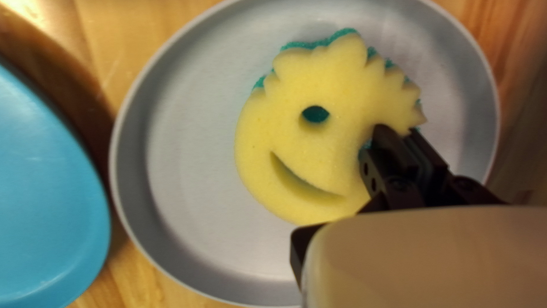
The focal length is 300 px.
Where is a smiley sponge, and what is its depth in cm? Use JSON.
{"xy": [333, 91], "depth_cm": 13.9}
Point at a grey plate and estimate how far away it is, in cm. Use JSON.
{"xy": [208, 234], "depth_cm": 23.4}
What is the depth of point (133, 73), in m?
0.169
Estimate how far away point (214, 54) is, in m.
0.167
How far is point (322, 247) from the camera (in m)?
0.073
